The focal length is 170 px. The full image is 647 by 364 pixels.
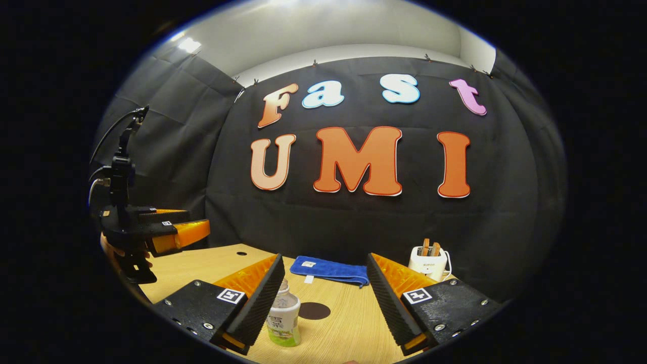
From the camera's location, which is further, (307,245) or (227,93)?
(227,93)

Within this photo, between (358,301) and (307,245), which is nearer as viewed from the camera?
(358,301)

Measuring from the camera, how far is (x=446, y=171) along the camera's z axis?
0.456 metres

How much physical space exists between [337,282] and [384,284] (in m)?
0.471

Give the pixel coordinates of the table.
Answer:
(349,323)

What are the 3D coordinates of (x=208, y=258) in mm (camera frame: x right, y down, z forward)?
(-488, 339, 484)

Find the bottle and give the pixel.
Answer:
[283,316]

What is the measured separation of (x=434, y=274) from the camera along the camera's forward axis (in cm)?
28.6

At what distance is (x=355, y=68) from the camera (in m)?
0.700

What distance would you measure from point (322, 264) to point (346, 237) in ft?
0.516

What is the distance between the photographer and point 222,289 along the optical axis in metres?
0.061

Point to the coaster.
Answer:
[314,310]

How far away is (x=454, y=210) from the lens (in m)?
0.430

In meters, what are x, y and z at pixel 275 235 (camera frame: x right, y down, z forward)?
(-0.228, 0.257, 0.694)

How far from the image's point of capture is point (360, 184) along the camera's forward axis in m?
0.572

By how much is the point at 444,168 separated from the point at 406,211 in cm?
22.9

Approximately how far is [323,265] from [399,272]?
1.764 feet

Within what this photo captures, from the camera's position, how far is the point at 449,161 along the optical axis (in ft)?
1.490

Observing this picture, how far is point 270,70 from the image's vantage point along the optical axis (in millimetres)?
1029

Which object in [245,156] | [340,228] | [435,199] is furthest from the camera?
[245,156]
